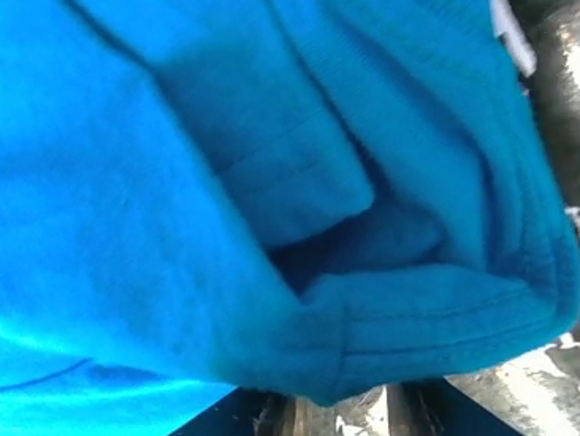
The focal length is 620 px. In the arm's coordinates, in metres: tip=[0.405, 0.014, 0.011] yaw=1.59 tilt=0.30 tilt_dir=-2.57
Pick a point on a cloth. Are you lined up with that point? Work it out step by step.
Cloth: pixel (186, 137)
Going straight down, the gripper lands at: (348, 338)
Error right in the picture ≈ -0.029 m
Error up in the picture ≈ 0.055 m
Picture right, in the arm's axes = (cos(yaw), sin(yaw)) = (cos(1.59), sin(1.59)) = (-0.019, 1.000)
Picture up, in the arm's axes = (-sin(yaw), cos(yaw)) = (-1.000, -0.019)
Move = error right × picture right + error up × picture up = -0.029 × (-0.019, 1.000) + 0.055 × (-1.000, -0.019) = (-0.054, -0.030) m
Goal = tip + move = (0.405, 0.014) + (-0.054, -0.030) = (0.351, -0.016) m
Distance to move = √((-0.054)² + (-0.030)²) = 0.062 m
Lined up (within 0.02 m)? 0.062 ≥ 0.02, so no
